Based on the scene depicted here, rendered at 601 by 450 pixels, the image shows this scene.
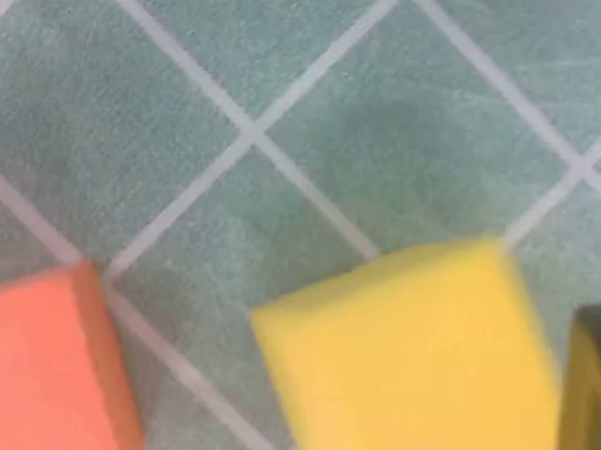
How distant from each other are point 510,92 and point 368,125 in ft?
0.114

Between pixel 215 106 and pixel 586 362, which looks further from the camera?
pixel 215 106

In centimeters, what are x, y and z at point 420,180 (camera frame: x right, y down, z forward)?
(2.7, -1.0, 24.1)

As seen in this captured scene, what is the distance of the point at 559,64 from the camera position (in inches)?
9.74

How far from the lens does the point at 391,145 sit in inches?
9.46

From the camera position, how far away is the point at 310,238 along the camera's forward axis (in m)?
0.236

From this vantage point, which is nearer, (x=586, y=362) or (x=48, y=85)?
(x=586, y=362)

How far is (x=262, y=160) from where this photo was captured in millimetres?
235

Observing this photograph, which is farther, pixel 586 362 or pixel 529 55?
pixel 529 55

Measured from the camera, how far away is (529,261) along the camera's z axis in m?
0.243

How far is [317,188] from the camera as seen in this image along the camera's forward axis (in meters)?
0.237

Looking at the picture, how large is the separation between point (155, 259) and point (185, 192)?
0.053 feet

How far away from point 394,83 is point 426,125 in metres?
0.012

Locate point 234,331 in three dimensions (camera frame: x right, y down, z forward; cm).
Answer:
(-1.4, 2.3, 23.1)

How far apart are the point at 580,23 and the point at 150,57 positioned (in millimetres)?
101

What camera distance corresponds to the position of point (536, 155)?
0.245 meters

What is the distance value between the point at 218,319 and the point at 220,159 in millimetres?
35

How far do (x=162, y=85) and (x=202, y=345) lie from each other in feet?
0.191

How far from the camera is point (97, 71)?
0.231 m

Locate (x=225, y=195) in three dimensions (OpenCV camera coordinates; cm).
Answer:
(-1.7, -0.6, 23.4)

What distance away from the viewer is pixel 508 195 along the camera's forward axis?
24.4 centimetres
